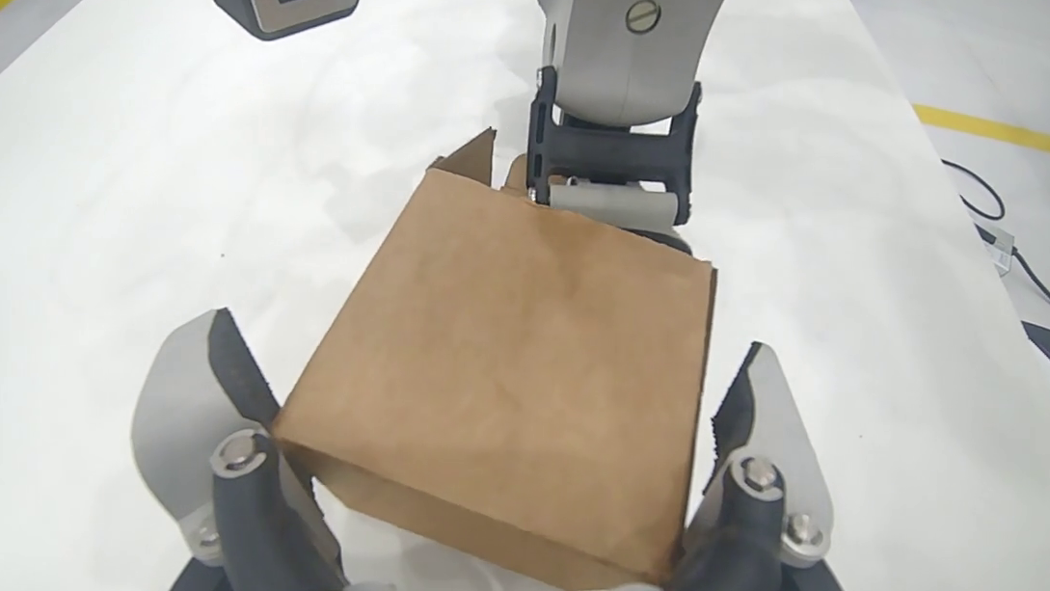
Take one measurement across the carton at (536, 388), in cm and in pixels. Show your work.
Actual size ≈ 8.2 cm
Endpoints: (340, 313), (691, 447)
Size in pixels = √((691 - 340)² + (447 - 313)²) = 376 px
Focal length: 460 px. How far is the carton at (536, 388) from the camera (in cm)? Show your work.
Distance from the camera = focal length · actual size / size in pixels = 460 · 8.2 / 376 = 10.0 cm
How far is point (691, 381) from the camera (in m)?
0.103
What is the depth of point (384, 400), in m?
0.093
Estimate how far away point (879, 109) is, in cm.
31.6
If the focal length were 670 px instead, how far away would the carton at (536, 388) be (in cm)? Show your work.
Distance from the camera = focal length · actual size / size in pixels = 670 · 8.2 / 376 = 14.6 cm
